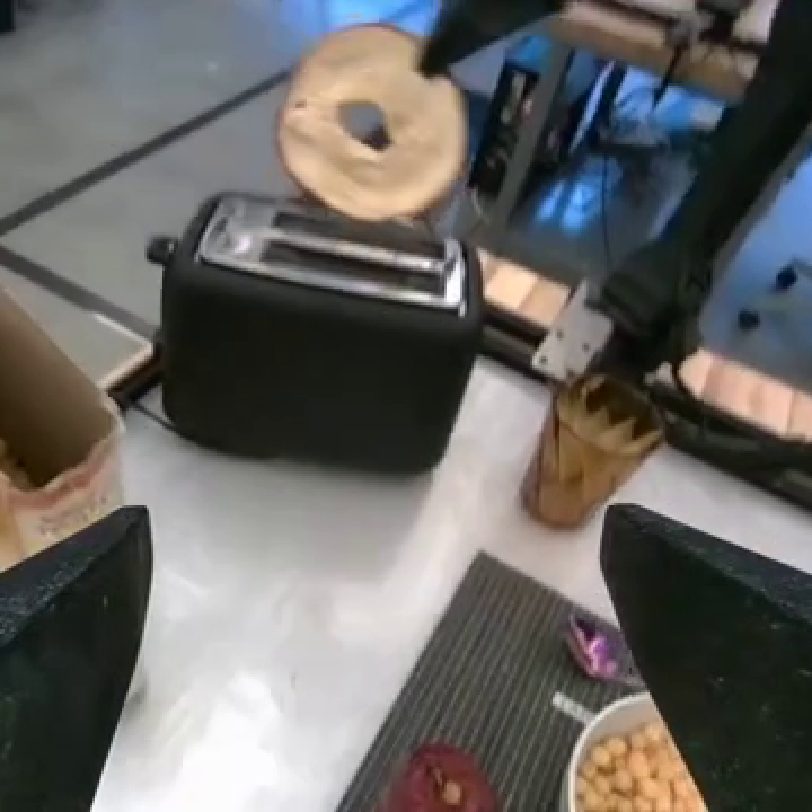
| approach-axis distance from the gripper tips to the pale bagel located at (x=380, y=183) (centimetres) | 36 |
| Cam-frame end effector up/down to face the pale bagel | up |
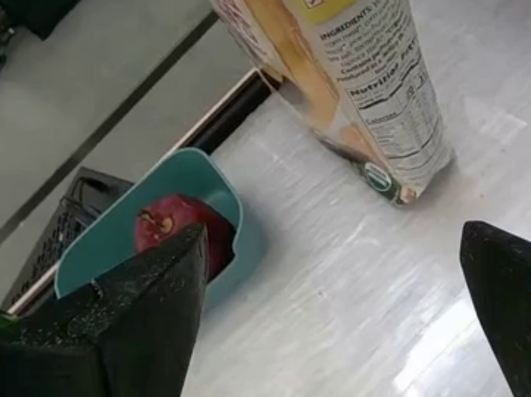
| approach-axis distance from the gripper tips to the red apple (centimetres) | 20 |
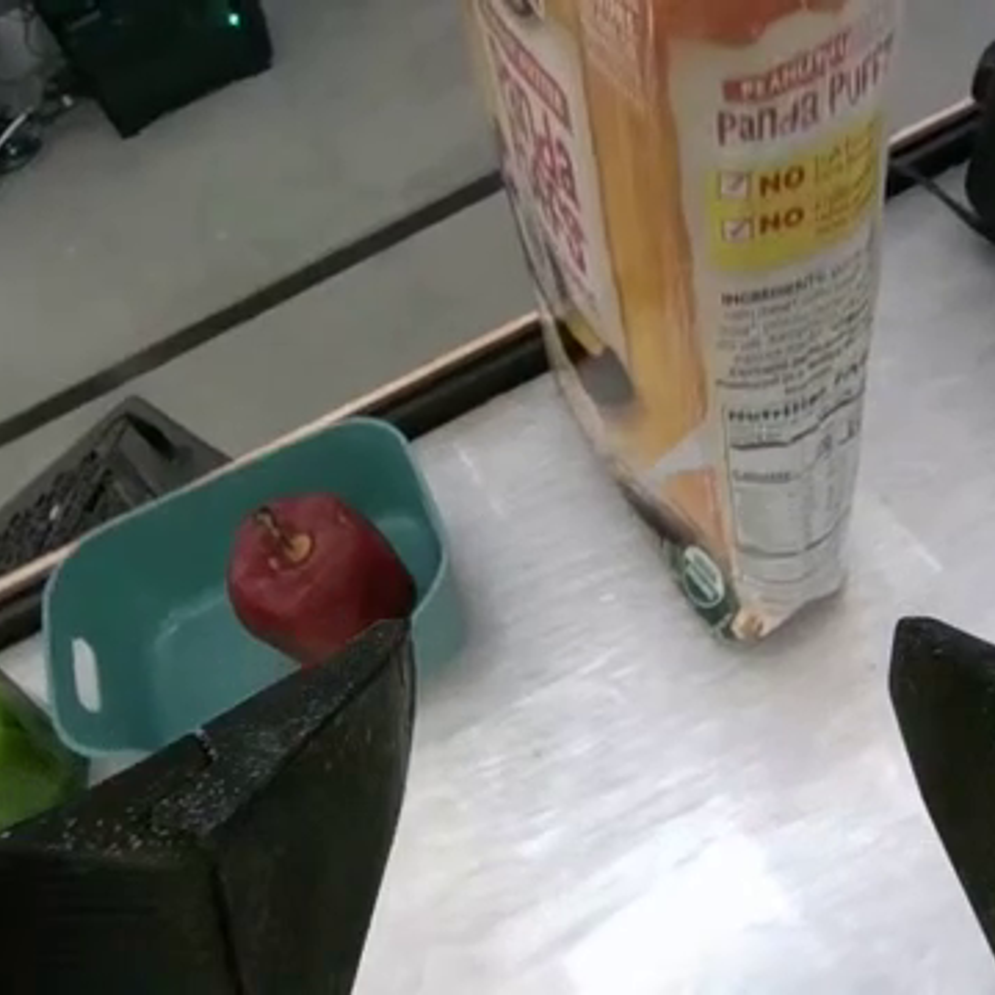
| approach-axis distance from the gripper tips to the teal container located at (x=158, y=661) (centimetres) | 25 |
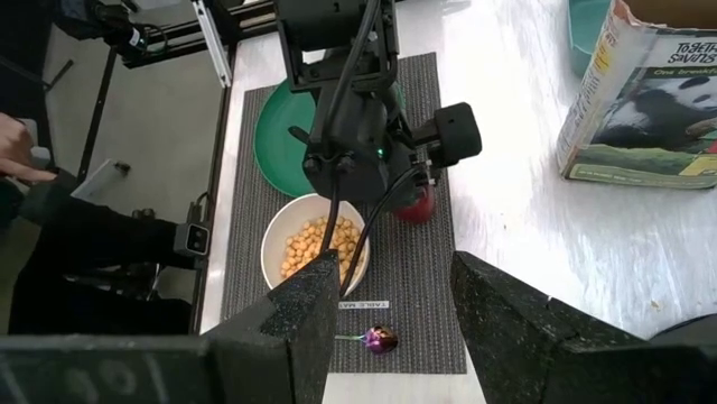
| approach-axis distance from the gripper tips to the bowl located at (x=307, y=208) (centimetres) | 40 |
